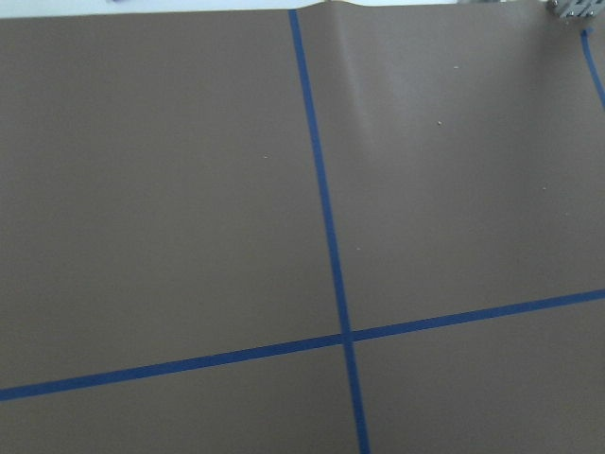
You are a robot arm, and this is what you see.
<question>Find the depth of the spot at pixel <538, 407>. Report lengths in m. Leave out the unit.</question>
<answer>0.458</answer>
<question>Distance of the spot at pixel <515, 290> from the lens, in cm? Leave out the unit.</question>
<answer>49.0</answer>
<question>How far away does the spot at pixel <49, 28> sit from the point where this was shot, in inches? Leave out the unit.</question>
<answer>19.5</answer>
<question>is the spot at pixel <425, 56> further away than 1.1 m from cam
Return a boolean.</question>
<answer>false</answer>
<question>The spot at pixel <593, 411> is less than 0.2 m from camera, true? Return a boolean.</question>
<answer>false</answer>
